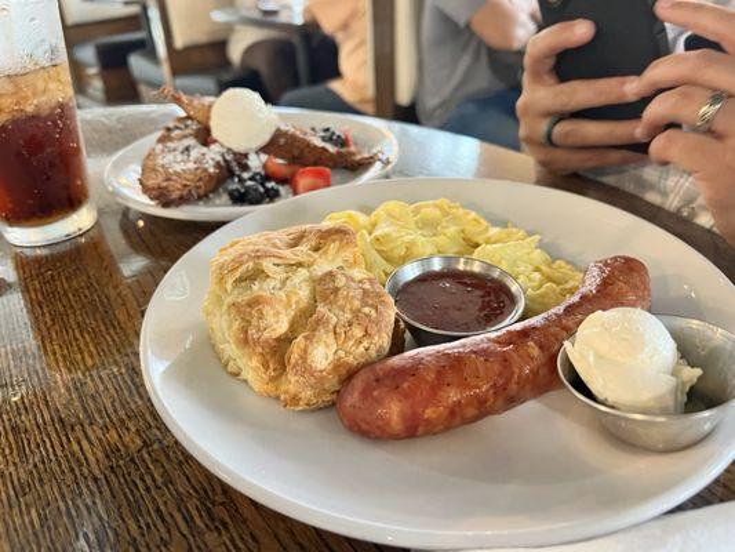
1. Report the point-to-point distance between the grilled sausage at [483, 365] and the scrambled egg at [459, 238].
6.5 inches
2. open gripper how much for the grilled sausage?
1.3 inches
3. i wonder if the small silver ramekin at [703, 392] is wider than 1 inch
yes
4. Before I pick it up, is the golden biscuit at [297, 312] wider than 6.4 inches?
no
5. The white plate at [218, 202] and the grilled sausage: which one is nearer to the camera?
the grilled sausage
